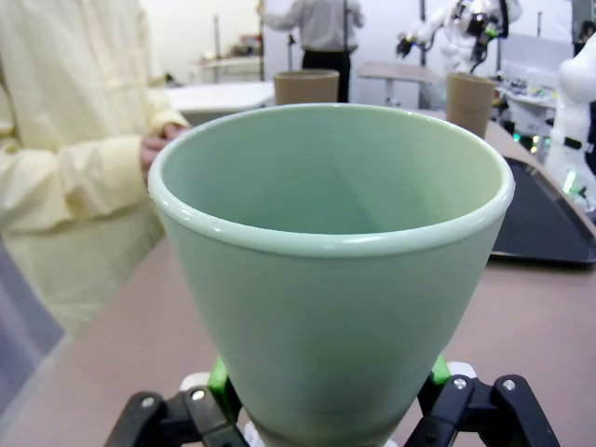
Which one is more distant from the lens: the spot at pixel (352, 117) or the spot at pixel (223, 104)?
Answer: the spot at pixel (223, 104)
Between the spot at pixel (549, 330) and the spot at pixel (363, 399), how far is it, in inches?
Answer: 10.7 inches
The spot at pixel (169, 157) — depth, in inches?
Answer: 3.0 inches
